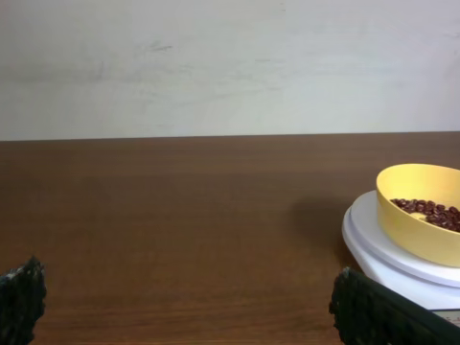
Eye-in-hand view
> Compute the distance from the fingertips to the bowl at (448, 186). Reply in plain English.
354 mm away.
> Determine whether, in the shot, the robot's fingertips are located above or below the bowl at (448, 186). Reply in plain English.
In the shot, the robot's fingertips are below the bowl at (448, 186).
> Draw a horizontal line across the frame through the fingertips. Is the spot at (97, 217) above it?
Yes.
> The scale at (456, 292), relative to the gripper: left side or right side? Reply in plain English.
Right, I think.
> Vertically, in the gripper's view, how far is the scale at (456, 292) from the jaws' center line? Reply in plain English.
I'd say 135 mm down.
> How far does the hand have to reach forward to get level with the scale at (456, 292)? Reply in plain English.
About 121 mm, forward only.
